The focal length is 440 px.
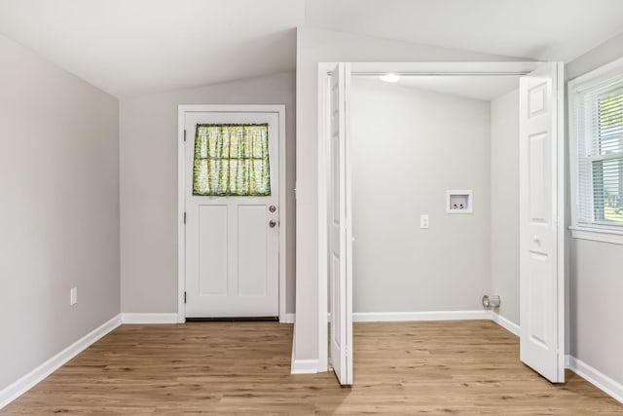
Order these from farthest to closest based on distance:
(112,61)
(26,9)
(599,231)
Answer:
(112,61) > (599,231) > (26,9)

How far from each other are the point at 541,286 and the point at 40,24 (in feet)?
11.2

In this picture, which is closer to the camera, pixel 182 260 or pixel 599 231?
pixel 599 231

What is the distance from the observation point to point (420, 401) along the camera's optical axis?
253 cm

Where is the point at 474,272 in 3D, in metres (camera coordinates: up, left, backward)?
(-0.64, -1.62, -4.32)

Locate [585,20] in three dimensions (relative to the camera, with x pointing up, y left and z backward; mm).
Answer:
(1036, -1520, -2416)

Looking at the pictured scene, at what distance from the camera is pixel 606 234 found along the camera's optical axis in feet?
8.63

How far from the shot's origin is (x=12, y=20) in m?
2.36

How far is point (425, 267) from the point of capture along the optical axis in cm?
430

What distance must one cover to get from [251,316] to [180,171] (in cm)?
154

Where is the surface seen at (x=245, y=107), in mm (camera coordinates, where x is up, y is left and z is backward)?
(965, 632, -4191)

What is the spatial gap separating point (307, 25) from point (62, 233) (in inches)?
88.9

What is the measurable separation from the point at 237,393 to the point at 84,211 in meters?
1.89

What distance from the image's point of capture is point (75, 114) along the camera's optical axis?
10.8ft

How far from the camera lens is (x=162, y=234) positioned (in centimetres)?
416

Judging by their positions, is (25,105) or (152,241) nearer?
(25,105)

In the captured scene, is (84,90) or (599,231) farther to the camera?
(84,90)

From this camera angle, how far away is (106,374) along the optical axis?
293 centimetres

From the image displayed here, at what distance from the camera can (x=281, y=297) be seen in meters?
4.18

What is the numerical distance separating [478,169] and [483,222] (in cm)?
53

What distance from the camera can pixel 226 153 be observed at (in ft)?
13.7

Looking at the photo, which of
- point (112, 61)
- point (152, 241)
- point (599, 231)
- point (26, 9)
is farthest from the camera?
point (152, 241)

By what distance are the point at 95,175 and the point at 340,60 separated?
222 centimetres
